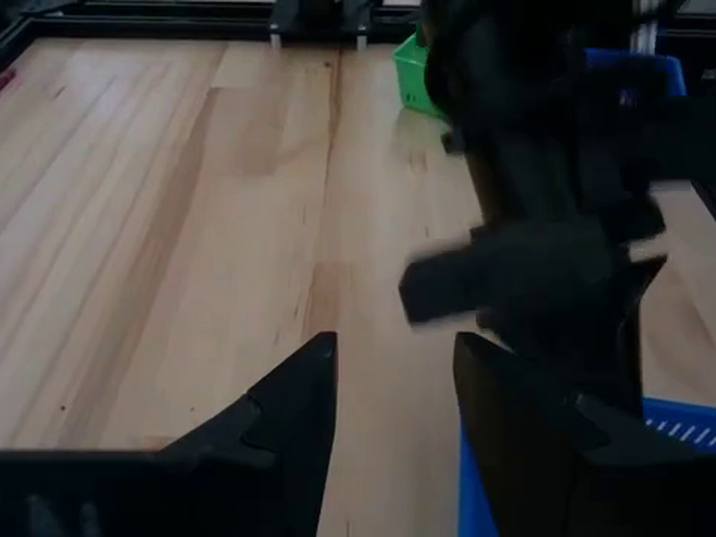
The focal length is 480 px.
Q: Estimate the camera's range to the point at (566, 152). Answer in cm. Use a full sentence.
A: In camera coordinates, the point at (566, 152) has a depth of 17.2 cm.
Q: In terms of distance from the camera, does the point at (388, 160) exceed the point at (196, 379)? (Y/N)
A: Y
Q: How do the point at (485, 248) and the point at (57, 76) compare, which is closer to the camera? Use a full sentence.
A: Measured from the camera, the closer of the point at (485, 248) and the point at (57, 76) is the point at (485, 248).
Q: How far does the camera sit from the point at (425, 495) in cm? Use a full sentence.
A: Relative to the camera, the point at (425, 495) sits at a depth of 25.9 cm.
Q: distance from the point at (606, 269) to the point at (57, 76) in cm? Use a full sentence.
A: The segment joining the point at (606, 269) and the point at (57, 76) has a length of 63.4 cm.
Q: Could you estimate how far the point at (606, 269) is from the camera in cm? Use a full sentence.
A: From the lens, the point at (606, 269) is about 12.0 cm away.
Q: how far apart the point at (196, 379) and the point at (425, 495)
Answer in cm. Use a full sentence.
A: The segment joining the point at (196, 379) and the point at (425, 495) has a length of 15.5 cm.
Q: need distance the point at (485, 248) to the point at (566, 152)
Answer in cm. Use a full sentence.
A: The 3D distance between the point at (485, 248) and the point at (566, 152) comes to 6.8 cm.
